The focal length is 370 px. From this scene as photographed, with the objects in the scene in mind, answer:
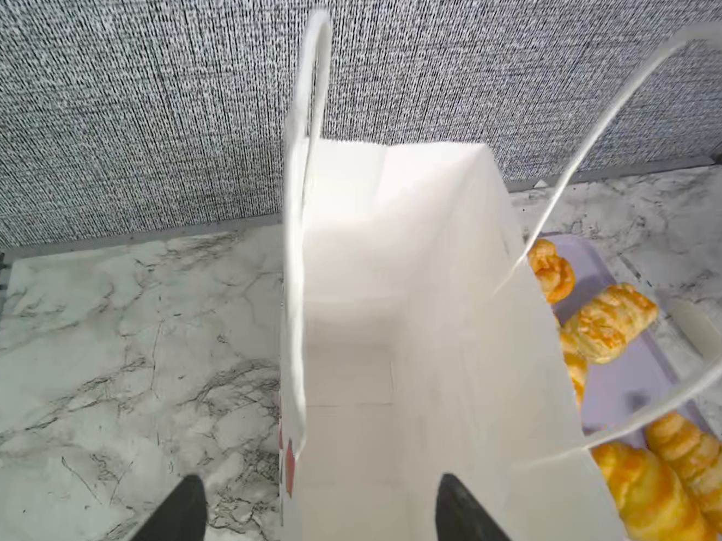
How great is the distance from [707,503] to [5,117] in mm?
773

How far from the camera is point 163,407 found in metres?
0.36

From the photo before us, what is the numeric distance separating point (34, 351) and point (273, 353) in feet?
0.88

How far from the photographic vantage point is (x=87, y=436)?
33.2 cm

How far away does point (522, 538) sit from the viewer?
0.16 metres

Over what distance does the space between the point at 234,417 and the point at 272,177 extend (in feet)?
0.97

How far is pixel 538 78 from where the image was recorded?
0.51 m

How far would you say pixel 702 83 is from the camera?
60.3 centimetres

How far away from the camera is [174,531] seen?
2.78 inches

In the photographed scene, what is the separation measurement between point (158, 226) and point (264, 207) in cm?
15.1

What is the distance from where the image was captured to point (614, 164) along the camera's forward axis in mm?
687

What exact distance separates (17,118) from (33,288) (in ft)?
0.60

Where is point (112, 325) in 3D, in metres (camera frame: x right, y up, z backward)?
(-0.293, -0.061, -0.393)

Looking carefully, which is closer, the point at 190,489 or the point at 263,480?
the point at 190,489

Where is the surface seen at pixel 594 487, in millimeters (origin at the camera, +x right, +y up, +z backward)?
(79, -70, -133)

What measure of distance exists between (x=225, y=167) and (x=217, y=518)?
375 millimetres

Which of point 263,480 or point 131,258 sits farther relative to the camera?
point 131,258

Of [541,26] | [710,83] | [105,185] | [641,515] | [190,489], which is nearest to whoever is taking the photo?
[190,489]

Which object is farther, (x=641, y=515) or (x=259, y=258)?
(x=259, y=258)

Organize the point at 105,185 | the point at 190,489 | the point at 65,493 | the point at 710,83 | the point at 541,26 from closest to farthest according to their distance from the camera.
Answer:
the point at 190,489, the point at 65,493, the point at 105,185, the point at 541,26, the point at 710,83

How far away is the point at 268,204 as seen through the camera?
1.730 feet

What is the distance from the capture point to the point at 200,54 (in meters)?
0.35

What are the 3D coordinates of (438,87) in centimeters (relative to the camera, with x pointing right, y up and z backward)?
(9.2, 21.0, -47.3)
